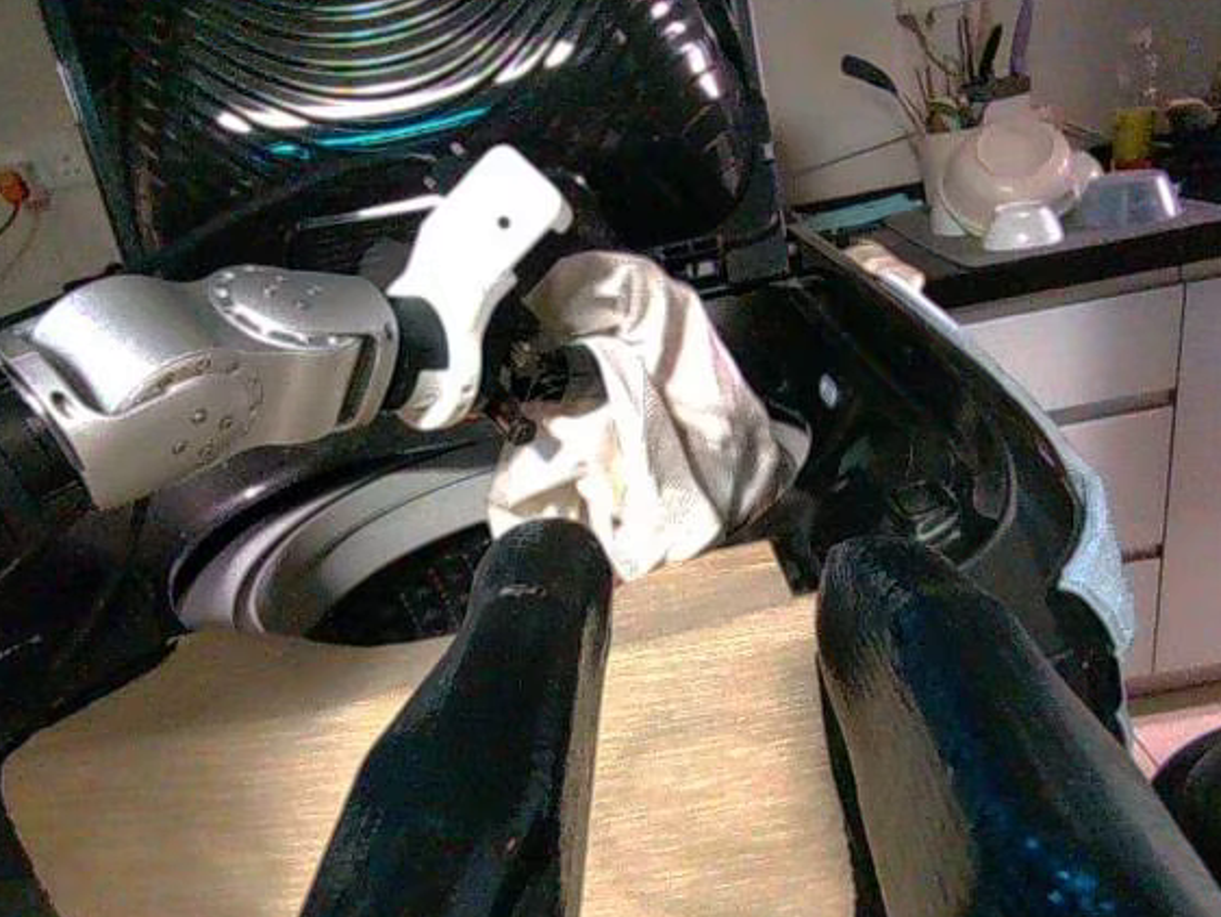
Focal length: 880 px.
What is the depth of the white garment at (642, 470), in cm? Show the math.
Real size ≈ 15.1 cm
Opposite edges: (622, 576), (679, 284)
Size in pixels = sqrt((679 - 622)^2 + (576 - 284)^2) = 298 px
Depth = focal length * real size / size in pixels = 880 * 15.1 / 298 = 44.6 cm
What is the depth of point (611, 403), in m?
0.402
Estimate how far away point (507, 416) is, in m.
0.389
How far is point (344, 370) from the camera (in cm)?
31.1
